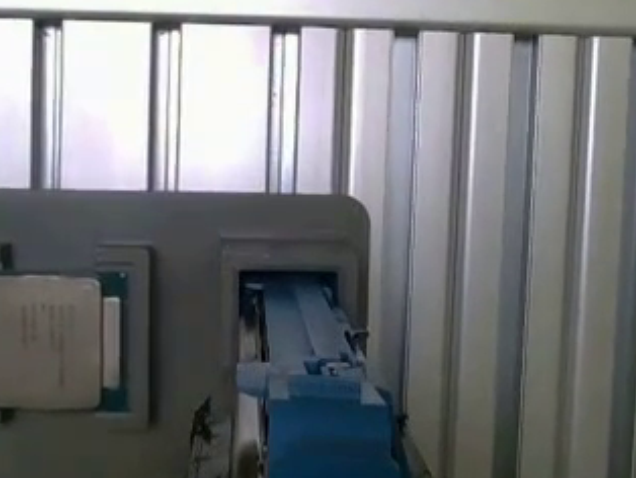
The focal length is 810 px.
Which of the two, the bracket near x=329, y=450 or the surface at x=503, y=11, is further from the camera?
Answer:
The surface at x=503, y=11.
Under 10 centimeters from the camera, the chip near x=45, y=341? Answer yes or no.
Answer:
No.
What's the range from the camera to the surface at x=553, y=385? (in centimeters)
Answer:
28.3 centimeters.
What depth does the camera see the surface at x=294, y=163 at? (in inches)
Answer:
10.5 inches.
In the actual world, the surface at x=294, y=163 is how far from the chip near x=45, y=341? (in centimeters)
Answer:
9.8 centimeters.
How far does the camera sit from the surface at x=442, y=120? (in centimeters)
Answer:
27.2 centimeters.
